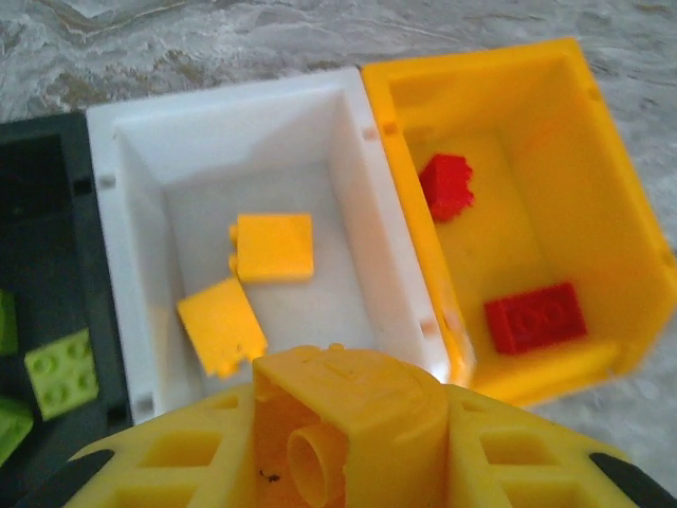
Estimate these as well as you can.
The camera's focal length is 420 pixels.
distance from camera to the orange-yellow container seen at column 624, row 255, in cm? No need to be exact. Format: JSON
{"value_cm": 21}
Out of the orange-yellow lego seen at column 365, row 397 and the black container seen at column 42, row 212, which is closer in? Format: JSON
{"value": "orange-yellow lego"}
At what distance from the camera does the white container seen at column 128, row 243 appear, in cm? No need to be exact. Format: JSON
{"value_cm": 16}
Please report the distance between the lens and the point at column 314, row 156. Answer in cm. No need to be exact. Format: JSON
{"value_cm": 25}
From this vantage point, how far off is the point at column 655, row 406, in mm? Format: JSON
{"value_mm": 256}
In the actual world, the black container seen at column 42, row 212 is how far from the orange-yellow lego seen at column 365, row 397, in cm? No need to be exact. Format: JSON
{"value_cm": 24}
